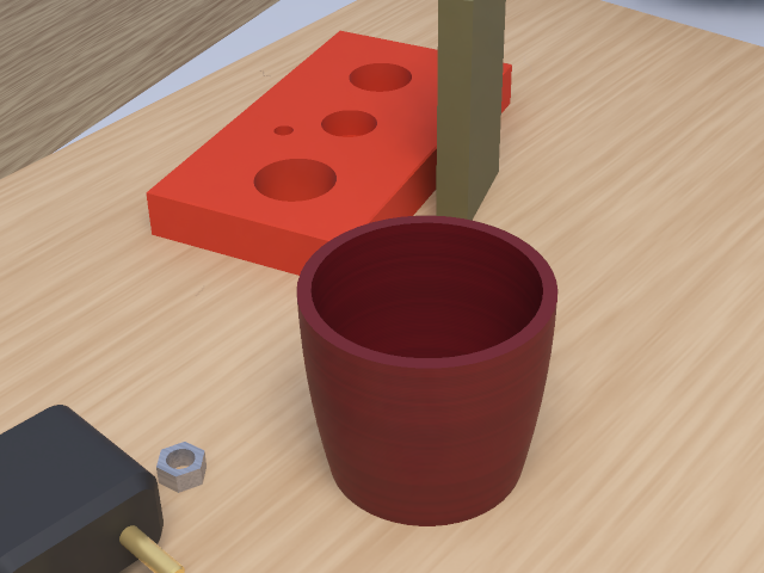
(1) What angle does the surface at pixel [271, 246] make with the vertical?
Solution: ~0 degrees
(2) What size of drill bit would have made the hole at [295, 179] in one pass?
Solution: ~0.9 inches
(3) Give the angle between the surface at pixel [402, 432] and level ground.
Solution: ~86 degrees
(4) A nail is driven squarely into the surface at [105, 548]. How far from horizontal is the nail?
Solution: ~0 degrees
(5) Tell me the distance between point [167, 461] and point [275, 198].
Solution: ~4.4 inches
